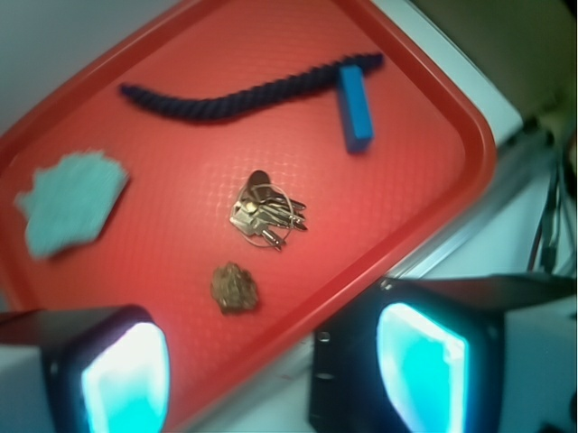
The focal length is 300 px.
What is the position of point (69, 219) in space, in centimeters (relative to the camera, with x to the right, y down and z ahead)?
(-16.7, -0.1, 23.4)

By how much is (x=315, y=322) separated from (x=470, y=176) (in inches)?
6.64

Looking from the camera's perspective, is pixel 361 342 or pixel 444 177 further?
pixel 444 177

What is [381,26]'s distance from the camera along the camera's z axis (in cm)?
25.2

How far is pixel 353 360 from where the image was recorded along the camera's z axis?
208mm

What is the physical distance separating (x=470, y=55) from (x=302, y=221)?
0.227 metres

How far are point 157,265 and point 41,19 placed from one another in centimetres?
24.5

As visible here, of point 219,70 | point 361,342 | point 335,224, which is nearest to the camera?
point 361,342

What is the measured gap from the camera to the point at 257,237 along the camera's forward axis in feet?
0.786

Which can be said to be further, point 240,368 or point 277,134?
point 277,134

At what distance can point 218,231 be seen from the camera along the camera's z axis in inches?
9.57

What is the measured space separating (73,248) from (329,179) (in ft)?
0.741

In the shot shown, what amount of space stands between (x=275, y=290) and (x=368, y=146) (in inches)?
5.56

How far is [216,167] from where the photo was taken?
0.829 ft

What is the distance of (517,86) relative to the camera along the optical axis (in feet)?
0.786

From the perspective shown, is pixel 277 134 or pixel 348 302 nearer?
pixel 348 302

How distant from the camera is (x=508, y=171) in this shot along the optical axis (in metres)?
0.236

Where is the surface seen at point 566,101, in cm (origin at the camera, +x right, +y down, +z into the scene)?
(23.4, -9.6, 20.8)

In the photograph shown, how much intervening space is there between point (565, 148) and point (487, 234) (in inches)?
4.25

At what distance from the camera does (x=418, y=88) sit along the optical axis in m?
0.254

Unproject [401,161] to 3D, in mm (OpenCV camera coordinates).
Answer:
(105, -50, 244)

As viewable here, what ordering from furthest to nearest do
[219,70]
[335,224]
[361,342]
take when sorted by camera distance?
[219,70] → [335,224] → [361,342]

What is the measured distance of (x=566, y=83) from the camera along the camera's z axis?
19.9 cm
